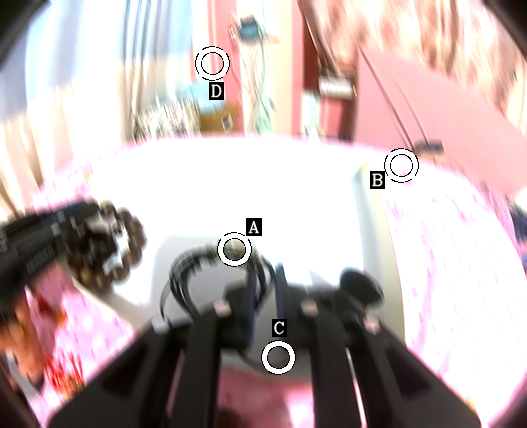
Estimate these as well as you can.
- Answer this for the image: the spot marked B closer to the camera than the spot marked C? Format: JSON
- {"result": false}
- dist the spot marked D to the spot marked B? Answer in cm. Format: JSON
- {"result_cm": 96.4}
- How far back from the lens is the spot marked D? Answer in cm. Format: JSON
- {"result_cm": 77.0}
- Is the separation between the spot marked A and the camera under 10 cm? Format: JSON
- {"result": false}
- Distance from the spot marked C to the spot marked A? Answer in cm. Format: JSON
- {"result_cm": 7.8}
